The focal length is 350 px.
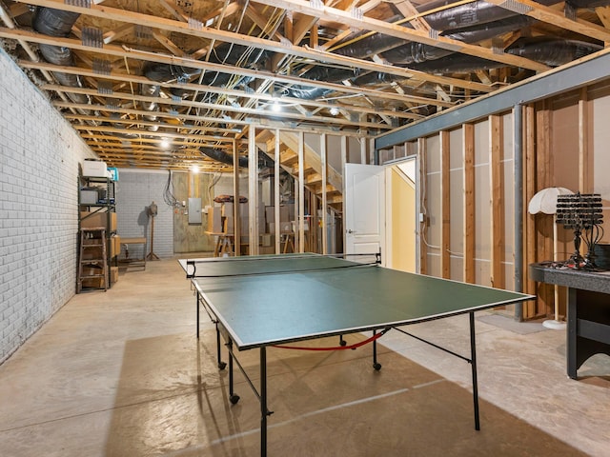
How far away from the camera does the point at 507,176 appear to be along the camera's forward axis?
442 cm

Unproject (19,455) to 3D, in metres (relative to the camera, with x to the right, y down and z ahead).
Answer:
(-1.47, 1.17, 1.81)

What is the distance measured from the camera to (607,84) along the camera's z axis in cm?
350

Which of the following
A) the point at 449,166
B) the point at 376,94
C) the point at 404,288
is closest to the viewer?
the point at 404,288

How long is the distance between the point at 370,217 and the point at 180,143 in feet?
13.6

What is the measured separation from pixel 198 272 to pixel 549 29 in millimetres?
4039

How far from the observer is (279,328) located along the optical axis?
56.9 inches

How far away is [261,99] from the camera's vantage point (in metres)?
4.75

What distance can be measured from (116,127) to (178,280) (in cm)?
303

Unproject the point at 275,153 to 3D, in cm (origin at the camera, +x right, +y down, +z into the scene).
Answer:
(-49, -125, 589)

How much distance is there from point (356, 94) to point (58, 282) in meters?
4.66

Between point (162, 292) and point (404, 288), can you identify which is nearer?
point (404, 288)

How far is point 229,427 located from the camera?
6.66 ft

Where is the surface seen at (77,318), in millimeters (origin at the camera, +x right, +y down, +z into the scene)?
(-2783, 1103, 4305)

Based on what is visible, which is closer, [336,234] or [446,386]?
[446,386]

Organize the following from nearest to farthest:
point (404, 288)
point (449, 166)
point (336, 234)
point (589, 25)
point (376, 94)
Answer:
point (404, 288) → point (589, 25) → point (376, 94) → point (449, 166) → point (336, 234)

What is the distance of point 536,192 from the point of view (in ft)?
13.3

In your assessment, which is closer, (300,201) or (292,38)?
(292,38)

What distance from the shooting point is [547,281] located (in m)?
2.66

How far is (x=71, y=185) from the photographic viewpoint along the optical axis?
18.2ft

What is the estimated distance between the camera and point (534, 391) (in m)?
2.39

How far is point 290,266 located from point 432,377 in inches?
58.2

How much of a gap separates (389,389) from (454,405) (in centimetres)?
42
